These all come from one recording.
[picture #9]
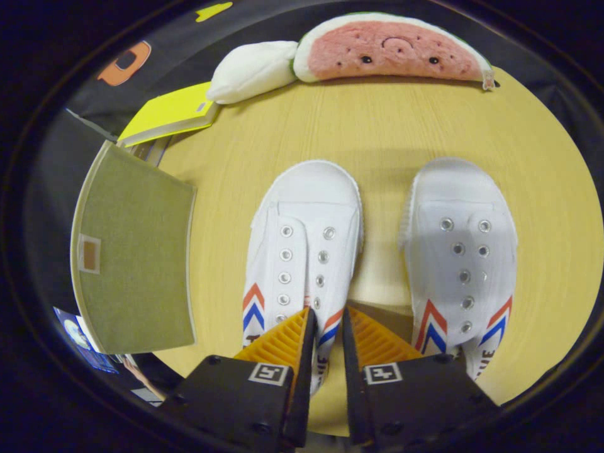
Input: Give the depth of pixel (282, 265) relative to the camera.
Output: 14.5 centimeters
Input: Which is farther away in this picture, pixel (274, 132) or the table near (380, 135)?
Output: Pixel (274, 132)
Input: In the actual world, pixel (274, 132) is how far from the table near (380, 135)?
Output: 12.9 centimeters
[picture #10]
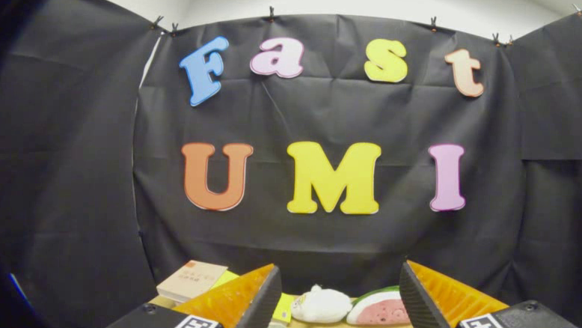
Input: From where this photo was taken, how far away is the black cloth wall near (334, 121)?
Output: 83.6 centimeters
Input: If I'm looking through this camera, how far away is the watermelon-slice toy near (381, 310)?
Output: 51.3 centimeters
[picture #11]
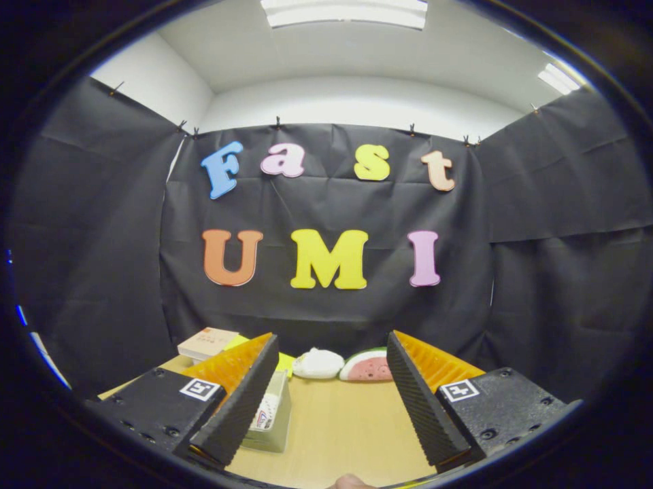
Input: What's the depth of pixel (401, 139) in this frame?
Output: 109.6 centimeters
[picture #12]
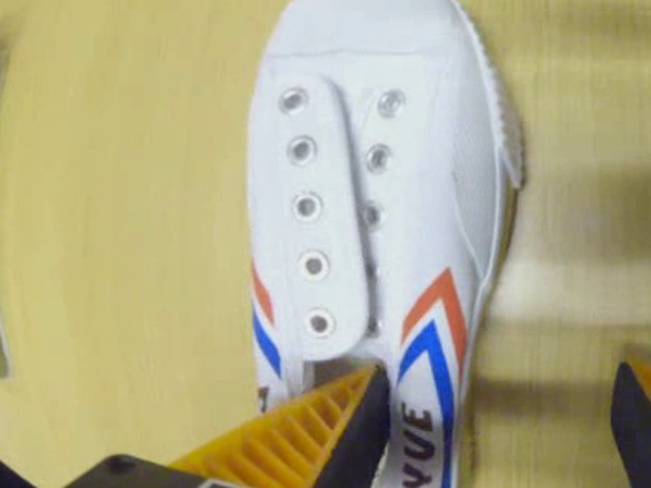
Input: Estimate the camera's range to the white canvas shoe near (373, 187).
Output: 14.5 centimeters
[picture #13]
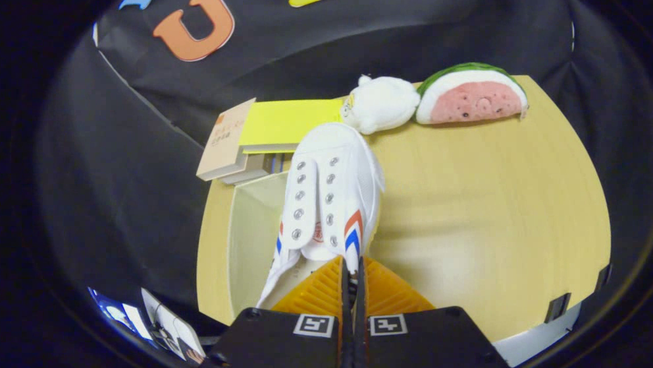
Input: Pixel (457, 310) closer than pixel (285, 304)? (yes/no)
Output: Yes
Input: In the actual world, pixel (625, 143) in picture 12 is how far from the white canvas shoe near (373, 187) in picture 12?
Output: 8.4 centimeters
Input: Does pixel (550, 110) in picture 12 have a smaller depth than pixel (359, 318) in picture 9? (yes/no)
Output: No
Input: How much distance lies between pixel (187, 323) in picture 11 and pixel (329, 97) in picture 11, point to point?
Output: 183.3 centimeters
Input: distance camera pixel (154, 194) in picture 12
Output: 20.9 centimeters
